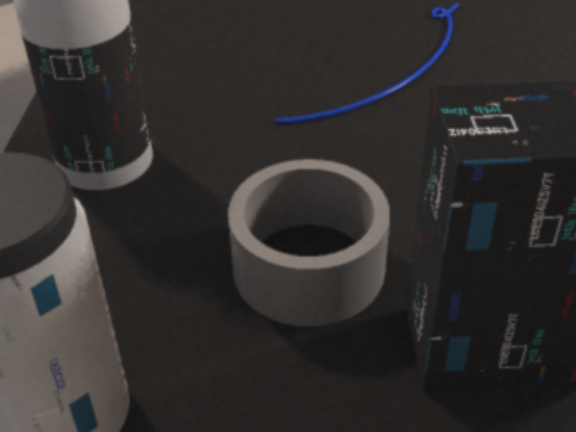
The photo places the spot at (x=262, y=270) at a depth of 44.9 cm.
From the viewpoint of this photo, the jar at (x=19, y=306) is 32.1 cm away.
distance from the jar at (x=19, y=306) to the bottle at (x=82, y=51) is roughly 21.5 cm
